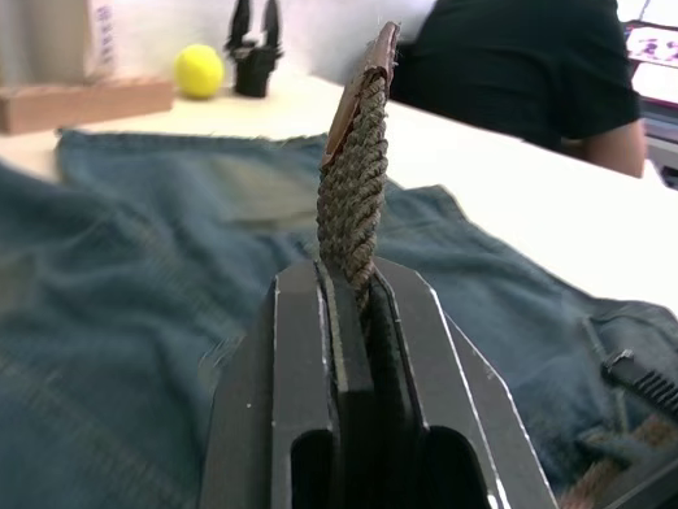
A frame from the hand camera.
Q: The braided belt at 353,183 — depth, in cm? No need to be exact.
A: Around 9 centimeters
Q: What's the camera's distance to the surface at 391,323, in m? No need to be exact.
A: Around 0.07 meters
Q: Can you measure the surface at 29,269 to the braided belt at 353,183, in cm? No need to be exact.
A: Around 24 centimeters
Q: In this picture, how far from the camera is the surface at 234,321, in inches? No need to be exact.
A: Around 10 inches
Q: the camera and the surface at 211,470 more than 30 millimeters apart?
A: Yes
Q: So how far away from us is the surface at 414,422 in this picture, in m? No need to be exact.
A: Around 0.06 meters
